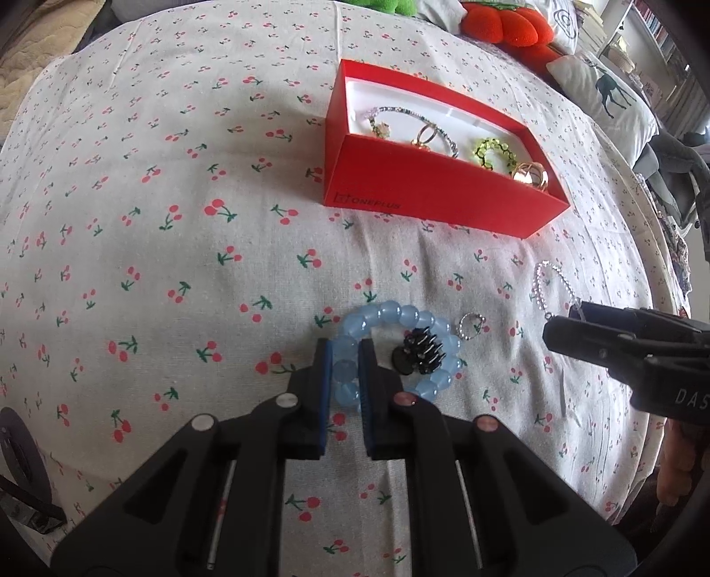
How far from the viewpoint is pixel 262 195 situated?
14.5 centimetres

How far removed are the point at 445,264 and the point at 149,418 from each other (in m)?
0.18

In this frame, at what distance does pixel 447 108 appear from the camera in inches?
6.69

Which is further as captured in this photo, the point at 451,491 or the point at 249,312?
the point at 249,312

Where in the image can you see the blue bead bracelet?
[401,313]

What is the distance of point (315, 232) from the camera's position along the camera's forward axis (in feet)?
0.48

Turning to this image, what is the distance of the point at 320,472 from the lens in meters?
0.10

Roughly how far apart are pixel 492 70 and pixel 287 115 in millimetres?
391

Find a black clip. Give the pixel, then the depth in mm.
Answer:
(421, 355), 123 mm

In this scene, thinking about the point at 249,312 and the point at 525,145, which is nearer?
the point at 249,312

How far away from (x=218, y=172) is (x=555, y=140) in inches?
19.78

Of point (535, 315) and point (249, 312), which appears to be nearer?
point (249, 312)

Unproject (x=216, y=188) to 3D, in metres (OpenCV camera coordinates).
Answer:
(-0.072, -0.052, 0.139)

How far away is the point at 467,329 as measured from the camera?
14.9 centimetres

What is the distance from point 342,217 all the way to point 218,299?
0.272 feet

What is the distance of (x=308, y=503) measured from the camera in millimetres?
91

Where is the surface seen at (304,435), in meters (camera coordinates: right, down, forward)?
(-0.011, 0.044, 0.067)

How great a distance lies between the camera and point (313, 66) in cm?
21.3

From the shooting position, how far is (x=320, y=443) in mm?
64
